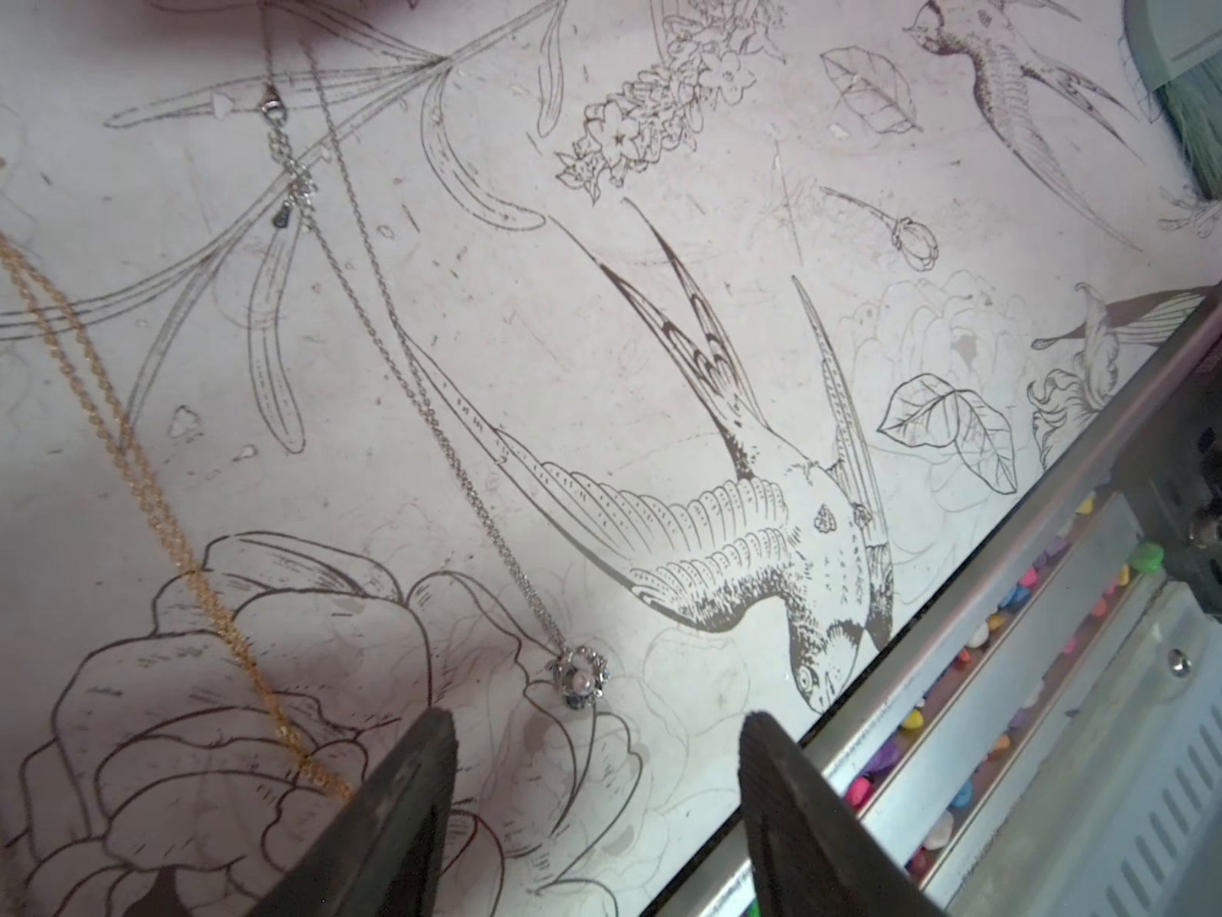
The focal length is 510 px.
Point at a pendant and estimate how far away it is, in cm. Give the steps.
Position in the image: (582, 673)
Opposite edges: (568, 652), (595, 701)
Apparent size = sqrt((595 - 568)**2 + (701 - 652)**2) = 56 px
True size ~ 1.4 cm
Distance from the camera = focal length * true size / apparent size = 510 * 1.4 / 56 = 12.8 cm
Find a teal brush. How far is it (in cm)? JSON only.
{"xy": [1198, 46], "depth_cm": 26.6}
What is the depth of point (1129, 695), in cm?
19.0
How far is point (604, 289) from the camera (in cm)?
15.4
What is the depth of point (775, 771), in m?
0.077
